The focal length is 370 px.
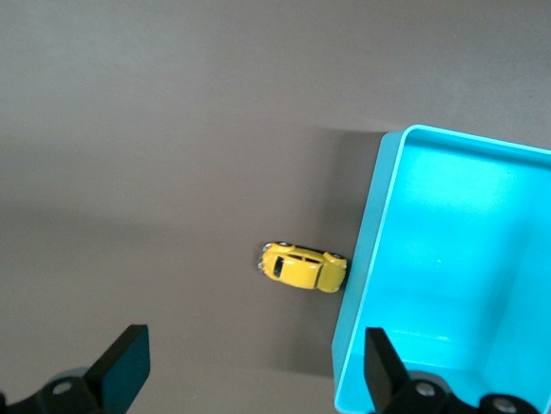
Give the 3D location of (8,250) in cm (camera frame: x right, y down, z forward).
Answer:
(-34.1, 5.6, 47.4)

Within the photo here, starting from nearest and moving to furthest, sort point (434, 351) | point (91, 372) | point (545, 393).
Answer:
point (91, 372) → point (545, 393) → point (434, 351)

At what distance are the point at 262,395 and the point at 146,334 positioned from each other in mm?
430

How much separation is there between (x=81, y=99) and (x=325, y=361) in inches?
18.06

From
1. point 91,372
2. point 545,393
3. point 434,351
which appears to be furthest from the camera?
point 434,351

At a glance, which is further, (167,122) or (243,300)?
(243,300)

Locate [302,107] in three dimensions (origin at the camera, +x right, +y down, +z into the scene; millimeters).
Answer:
(32, -118, 431)

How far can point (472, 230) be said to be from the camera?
1.528 feet

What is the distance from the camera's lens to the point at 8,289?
0.487 m

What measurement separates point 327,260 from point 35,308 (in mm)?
391

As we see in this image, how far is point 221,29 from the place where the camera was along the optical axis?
0.411m

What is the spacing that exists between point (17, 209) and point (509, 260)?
633mm

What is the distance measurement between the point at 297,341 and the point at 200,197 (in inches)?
9.27

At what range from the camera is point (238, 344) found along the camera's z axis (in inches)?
19.91

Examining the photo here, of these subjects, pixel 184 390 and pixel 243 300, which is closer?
pixel 243 300

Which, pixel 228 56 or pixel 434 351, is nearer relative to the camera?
pixel 228 56

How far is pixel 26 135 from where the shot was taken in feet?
1.442

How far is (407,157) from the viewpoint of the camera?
44.4 centimetres

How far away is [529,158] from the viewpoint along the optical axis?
0.419 m

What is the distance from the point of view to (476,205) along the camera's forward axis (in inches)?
18.02

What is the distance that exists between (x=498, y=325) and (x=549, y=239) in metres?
0.139

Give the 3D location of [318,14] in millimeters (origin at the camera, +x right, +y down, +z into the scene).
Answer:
(49, -216, 407)

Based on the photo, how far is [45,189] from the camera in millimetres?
455
